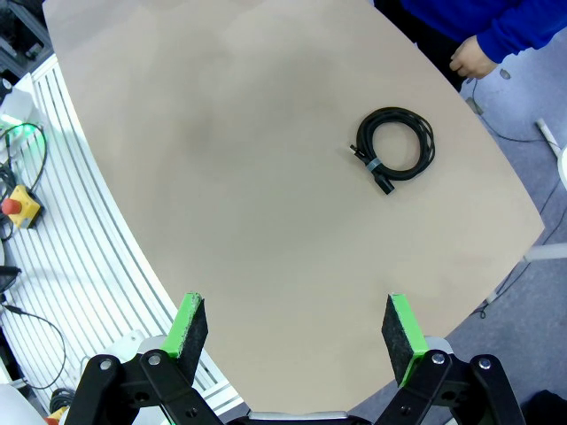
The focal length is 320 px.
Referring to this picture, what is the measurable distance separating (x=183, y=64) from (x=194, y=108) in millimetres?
100

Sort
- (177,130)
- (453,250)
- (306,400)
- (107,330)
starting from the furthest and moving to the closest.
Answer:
(107,330) → (177,130) → (453,250) → (306,400)

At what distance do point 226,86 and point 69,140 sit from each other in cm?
45.6

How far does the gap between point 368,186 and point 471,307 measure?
0.262 meters

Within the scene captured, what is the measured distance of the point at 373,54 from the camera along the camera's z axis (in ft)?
1.656

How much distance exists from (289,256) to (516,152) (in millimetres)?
1628

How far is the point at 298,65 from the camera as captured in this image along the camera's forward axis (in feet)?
1.647

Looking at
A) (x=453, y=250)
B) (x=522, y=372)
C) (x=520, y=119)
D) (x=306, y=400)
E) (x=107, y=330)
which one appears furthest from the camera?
(x=520, y=119)

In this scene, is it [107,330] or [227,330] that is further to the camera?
[107,330]

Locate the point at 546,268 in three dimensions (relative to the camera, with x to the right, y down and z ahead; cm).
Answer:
(140.9, 26.3, 130.6)

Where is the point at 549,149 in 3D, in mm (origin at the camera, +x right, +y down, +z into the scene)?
(1574, -421, 1406)

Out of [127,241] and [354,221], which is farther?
[127,241]

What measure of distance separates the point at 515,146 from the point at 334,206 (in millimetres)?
1567

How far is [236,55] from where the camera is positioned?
19.93 inches

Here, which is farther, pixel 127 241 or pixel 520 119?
pixel 520 119

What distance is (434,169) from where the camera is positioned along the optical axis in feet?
1.558

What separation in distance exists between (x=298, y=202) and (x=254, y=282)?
0.432ft

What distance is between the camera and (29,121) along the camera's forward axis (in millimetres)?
646

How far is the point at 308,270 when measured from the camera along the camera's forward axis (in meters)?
0.455

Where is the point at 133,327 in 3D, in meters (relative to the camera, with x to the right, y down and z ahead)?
(-0.312, 0.220, 0.584)

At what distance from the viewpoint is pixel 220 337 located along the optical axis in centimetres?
44.2

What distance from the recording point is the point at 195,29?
1.696 feet

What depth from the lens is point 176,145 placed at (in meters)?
0.484
